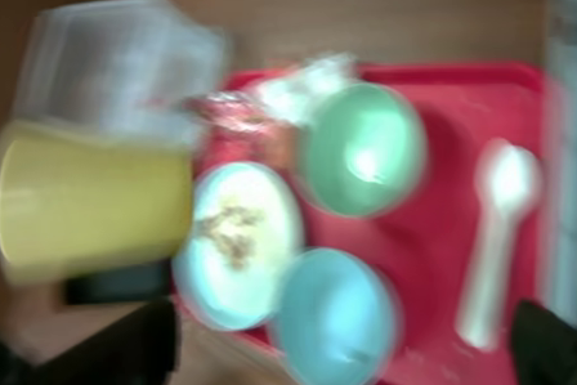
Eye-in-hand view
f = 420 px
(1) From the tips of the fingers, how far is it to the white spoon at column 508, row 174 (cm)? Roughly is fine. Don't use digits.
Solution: twenty-seven centimetres
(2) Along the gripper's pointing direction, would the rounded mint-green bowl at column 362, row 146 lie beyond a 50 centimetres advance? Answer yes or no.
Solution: no
